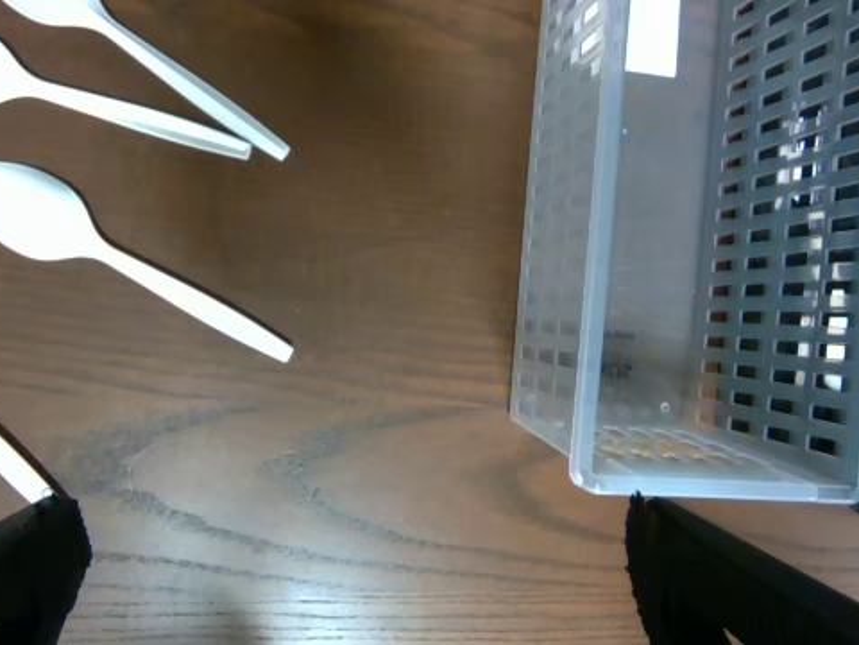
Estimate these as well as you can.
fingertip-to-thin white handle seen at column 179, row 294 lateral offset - left by 80 mm
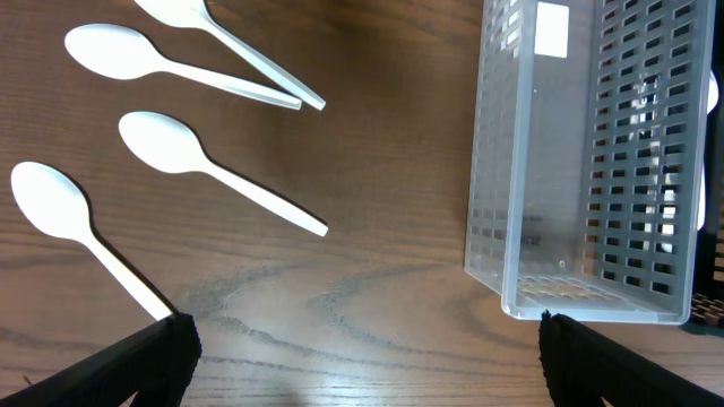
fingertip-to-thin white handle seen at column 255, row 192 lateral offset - left by 82 mm
